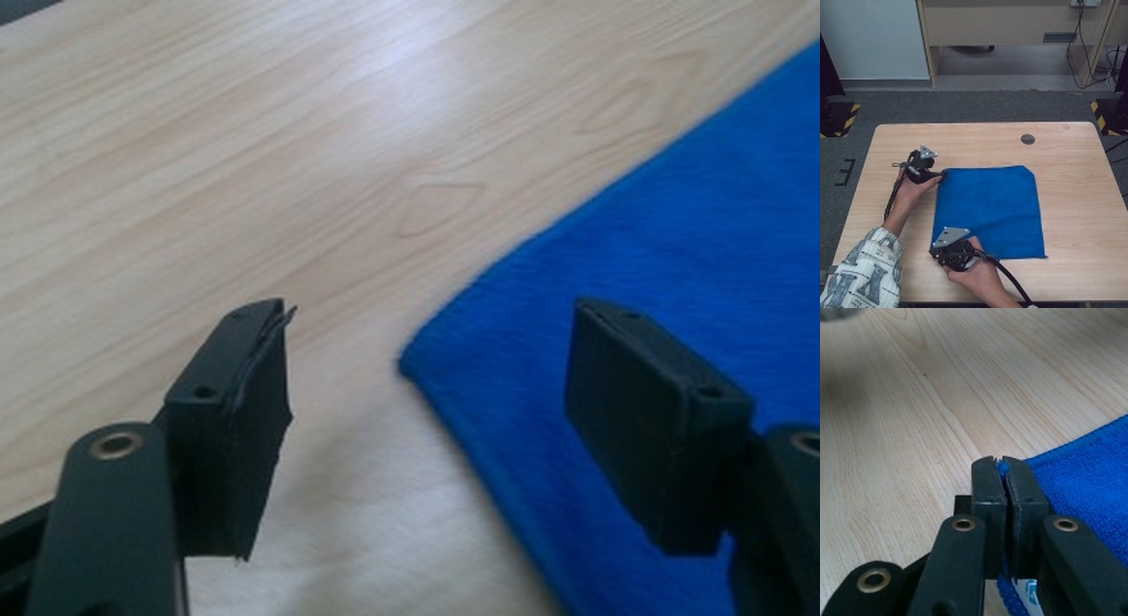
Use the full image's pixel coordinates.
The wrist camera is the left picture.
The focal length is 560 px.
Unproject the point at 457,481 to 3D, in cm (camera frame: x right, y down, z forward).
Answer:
(1.0, 3.9, 12.6)

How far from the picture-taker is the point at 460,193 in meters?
0.168

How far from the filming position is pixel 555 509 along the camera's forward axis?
122 mm

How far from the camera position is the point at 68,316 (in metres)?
0.147

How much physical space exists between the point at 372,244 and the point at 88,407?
8.6cm

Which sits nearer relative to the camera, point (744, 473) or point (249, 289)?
point (744, 473)

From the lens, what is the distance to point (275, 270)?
0.507 feet

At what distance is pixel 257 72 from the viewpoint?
0.197m

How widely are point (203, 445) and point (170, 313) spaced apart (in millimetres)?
90

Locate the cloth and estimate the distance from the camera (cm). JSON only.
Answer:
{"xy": [748, 231], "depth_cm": 15.7}

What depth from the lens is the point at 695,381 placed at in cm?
7.5

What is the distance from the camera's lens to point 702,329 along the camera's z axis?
0.141 meters

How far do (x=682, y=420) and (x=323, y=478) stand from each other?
3.15 inches

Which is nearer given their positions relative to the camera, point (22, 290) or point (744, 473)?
point (744, 473)

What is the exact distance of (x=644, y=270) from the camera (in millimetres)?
150

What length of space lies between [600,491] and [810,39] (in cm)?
18.1

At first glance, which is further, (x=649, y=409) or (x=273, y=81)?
(x=273, y=81)

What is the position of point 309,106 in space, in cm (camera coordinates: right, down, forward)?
(-3.5, -6.9, 18.8)
